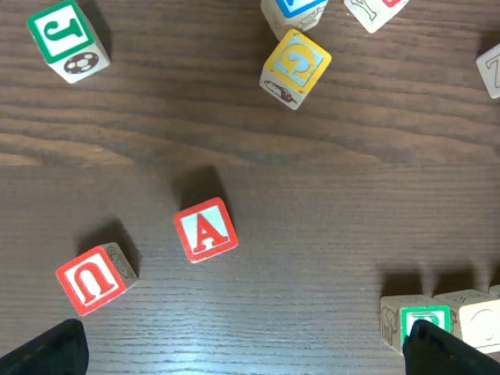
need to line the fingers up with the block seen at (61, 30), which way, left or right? left
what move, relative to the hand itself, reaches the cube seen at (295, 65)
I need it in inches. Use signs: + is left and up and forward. [-1.2, 2.0, 6.3]
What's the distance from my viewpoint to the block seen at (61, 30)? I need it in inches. 8.3
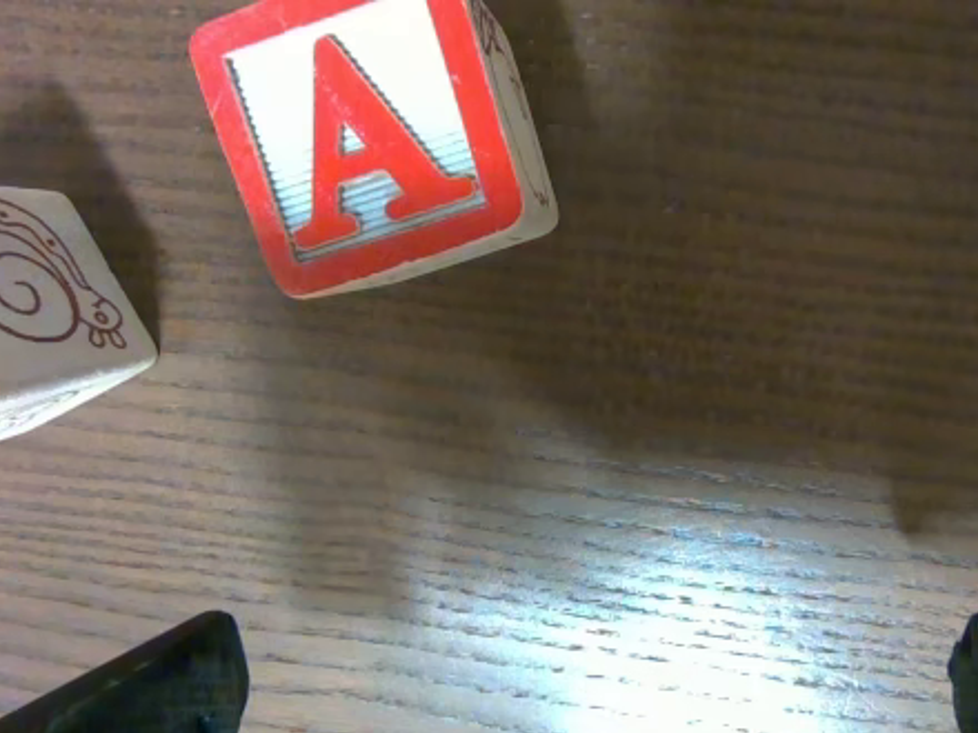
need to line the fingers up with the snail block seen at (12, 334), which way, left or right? left
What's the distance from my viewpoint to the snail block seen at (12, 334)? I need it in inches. 3.6
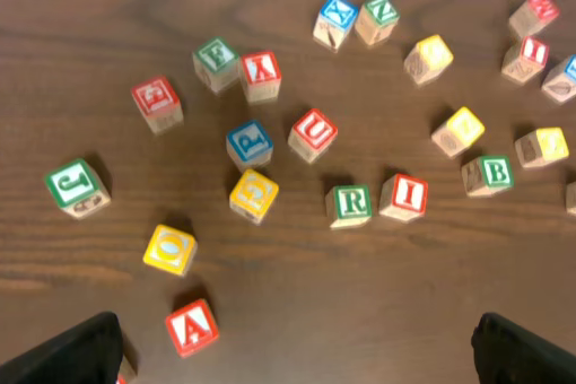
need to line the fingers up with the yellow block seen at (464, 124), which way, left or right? right
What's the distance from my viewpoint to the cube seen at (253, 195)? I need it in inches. 11.5
